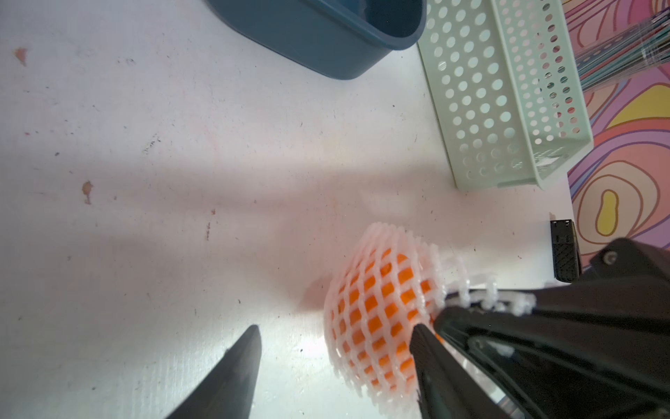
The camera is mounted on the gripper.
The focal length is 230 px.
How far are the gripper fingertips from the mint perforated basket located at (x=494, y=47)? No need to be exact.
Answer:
roughly 10 inches
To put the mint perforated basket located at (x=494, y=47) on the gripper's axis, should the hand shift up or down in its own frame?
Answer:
up
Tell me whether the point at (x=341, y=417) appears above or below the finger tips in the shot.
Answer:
below
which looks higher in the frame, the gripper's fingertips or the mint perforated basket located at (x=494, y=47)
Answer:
the mint perforated basket located at (x=494, y=47)
